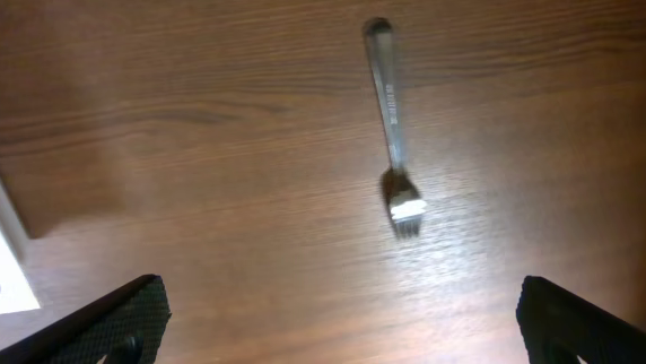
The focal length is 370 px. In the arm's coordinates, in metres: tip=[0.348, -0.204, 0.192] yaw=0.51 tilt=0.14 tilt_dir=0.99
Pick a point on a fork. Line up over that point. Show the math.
Fork: pixel (406, 204)
Spot straight below the gripper: (308, 112)
Offset right in the picture ≈ 0.080 m
Offset up in the picture ≈ -0.082 m
Picture right, in the arm's axes = (cos(yaw), sin(yaw)) = (cos(0.51), sin(0.51)) = (0.873, 0.488)
Picture up, in the arm's axes = (-sin(yaw), cos(yaw)) = (-0.488, 0.873)
Move = offset right × picture right + offset up × picture up = 0.080 × (0.873, 0.488) + (-0.082) × (-0.488, 0.873) = (0.110, -0.033) m
Target = tip + move = (0.348, -0.204) + (0.110, -0.033) = (0.458, -0.237) m
Distance to move = √(0.110² + (-0.033)²) = 0.115 m
Lined up before moving (within 0.02 m)? 0.115 ≥ 0.02, so no
